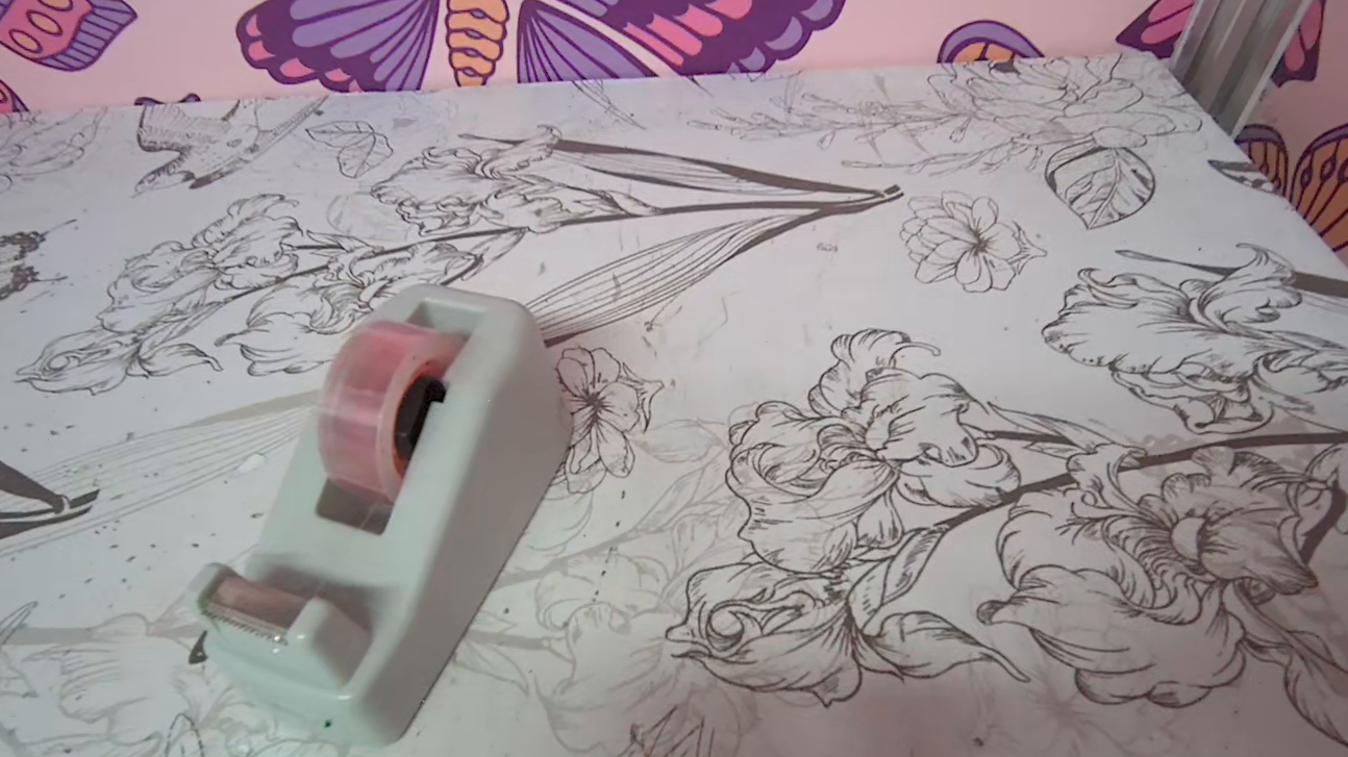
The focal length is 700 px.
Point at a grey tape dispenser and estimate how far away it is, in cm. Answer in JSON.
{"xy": [308, 614], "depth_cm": 15.6}
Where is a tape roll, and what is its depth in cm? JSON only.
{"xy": [392, 362], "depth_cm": 17.6}
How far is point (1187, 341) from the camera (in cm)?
25.2
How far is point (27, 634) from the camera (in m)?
0.21
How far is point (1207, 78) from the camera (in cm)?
37.6
